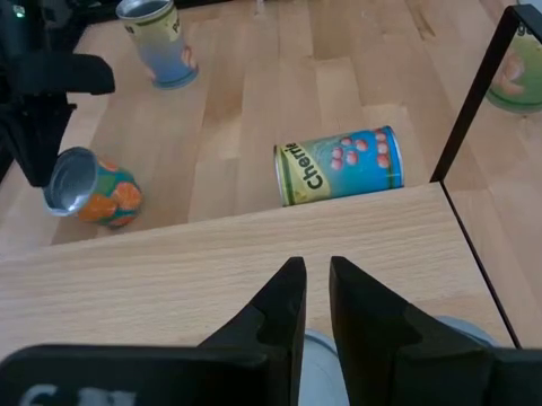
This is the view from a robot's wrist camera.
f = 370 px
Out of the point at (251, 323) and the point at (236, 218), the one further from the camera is the point at (236, 218).
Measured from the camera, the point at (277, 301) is 0.075 metres away.
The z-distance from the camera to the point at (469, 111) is 0.228 metres.
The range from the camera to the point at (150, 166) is 0.411 metres.
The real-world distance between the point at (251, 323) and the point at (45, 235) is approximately 0.386 metres.
